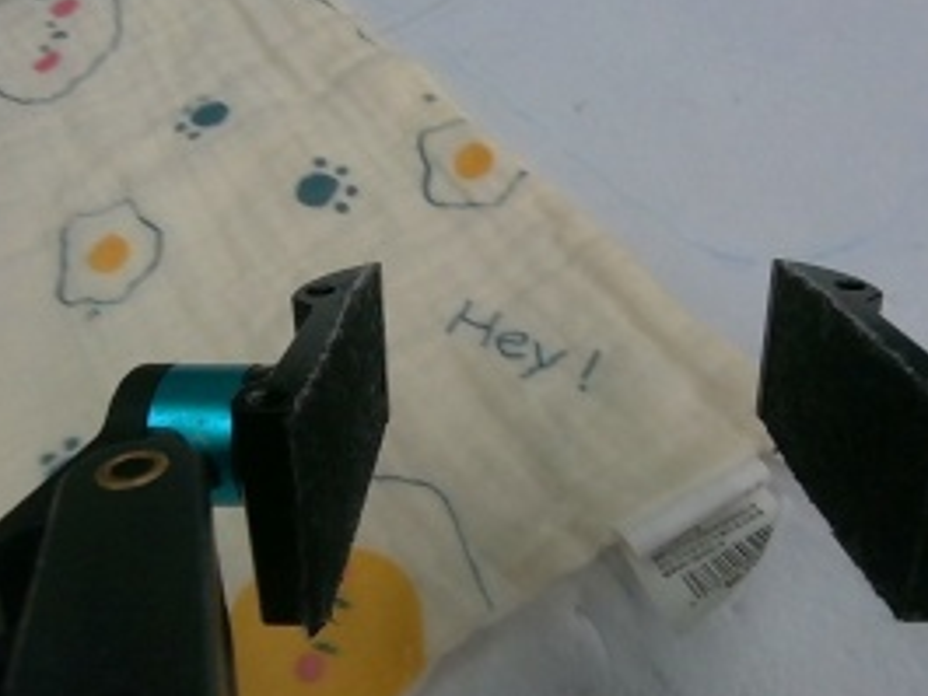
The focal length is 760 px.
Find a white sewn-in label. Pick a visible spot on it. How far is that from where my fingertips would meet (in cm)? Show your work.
Where the fingertips would meet: pixel (556, 337), depth ≈ 11.2 cm
White sewn-in label: pixel (695, 543), depth ≈ 13.6 cm
Forward = object depth − fingertip depth = 13.6 − 11.2 = 2.4 cm
Right of the fingertips ≈ 2.7 cm
Down from the fingertips ≈ 3.8 cm
Straight-line distance = √(forward² + right² + down²) = √(2.4² + 2.7² + 3.8²) = 5.2 cm
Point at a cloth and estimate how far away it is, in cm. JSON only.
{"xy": [96, 127], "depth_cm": 21.0}
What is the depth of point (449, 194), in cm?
18.7
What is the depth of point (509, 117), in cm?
19.9
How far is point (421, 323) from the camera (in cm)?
16.8
